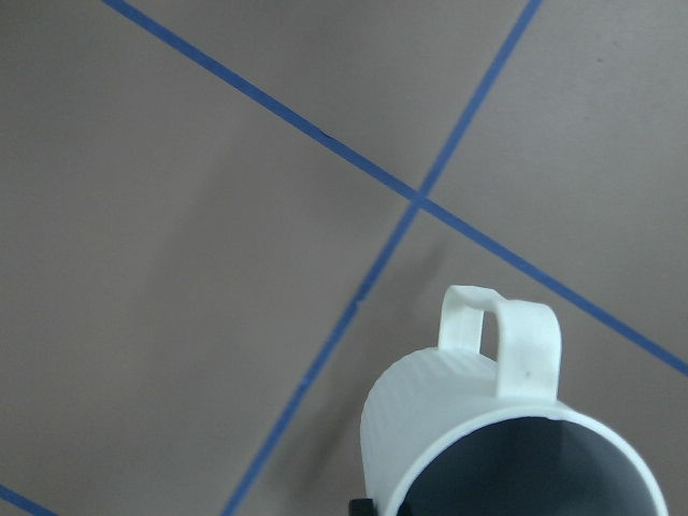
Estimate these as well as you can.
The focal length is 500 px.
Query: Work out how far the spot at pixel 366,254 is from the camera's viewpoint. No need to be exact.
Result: 43 centimetres
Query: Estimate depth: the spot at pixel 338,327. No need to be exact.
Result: 43 centimetres
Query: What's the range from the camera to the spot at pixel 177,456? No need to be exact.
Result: 43 centimetres
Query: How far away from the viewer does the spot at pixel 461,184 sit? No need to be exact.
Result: 43 centimetres
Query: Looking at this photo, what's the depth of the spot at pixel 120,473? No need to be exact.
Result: 42 centimetres
